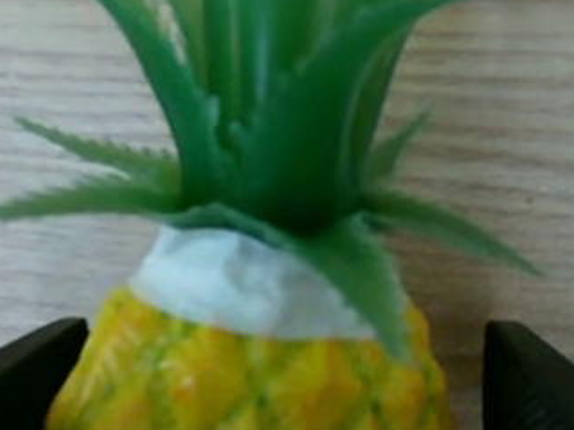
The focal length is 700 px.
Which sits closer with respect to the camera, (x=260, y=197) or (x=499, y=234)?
(x=260, y=197)

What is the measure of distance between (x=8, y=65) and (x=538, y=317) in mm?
112

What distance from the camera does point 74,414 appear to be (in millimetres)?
86

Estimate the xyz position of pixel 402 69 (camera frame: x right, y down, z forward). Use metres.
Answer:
(0.021, -0.027, 0.125)

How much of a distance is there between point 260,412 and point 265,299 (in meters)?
0.013

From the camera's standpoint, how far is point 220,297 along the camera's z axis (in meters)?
0.084

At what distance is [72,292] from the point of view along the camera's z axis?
14.3 centimetres

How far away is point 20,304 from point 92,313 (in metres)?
0.015

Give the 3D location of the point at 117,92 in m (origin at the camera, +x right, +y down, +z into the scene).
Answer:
(-0.032, -0.024, 0.136)

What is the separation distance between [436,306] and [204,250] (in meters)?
0.057

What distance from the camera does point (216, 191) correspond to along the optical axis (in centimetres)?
8.7

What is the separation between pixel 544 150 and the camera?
12.1 cm

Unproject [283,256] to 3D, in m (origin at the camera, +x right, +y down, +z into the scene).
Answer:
(0.000, 0.005, 0.085)

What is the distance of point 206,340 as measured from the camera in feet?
0.270

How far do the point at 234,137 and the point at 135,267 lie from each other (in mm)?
64

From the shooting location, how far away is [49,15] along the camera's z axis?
0.449 feet

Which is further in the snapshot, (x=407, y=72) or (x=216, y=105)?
(x=407, y=72)

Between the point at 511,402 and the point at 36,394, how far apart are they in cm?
6.8

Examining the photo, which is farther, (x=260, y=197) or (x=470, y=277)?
(x=470, y=277)

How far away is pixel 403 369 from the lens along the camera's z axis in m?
0.085

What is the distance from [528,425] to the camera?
3.68 inches
